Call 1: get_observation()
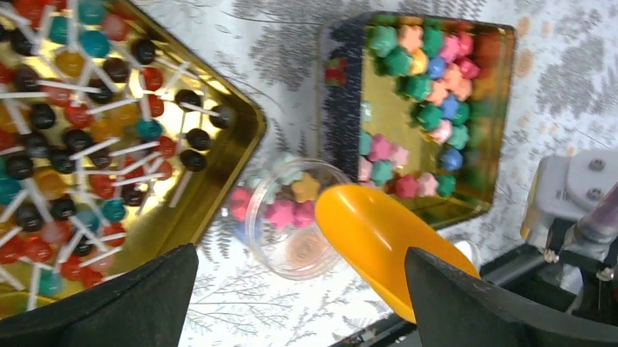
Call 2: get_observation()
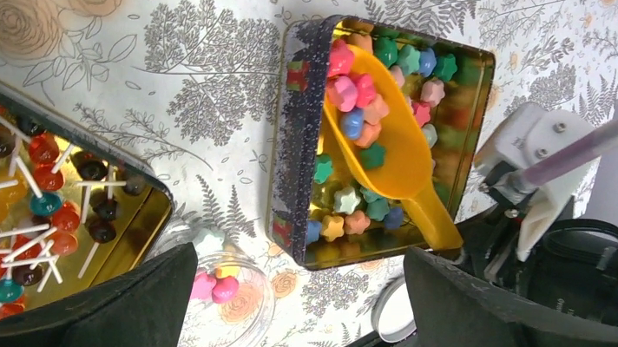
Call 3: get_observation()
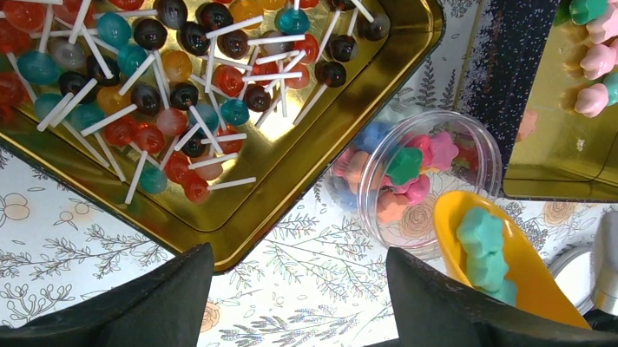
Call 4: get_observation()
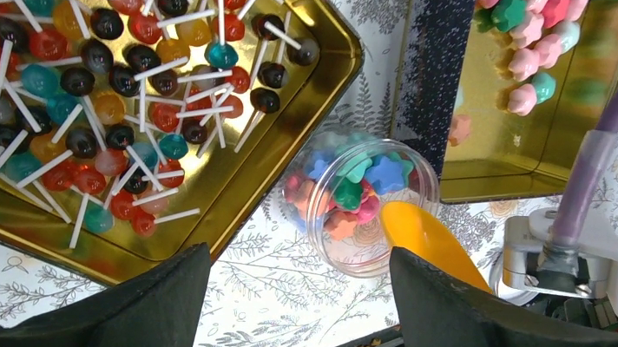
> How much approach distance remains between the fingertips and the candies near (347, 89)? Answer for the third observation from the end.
About 13.4 centimetres.
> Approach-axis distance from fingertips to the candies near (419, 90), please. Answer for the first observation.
About 20.4 centimetres.
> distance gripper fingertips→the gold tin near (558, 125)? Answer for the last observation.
About 30.0 centimetres.
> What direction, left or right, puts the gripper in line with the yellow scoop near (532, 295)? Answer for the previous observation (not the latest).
Right.
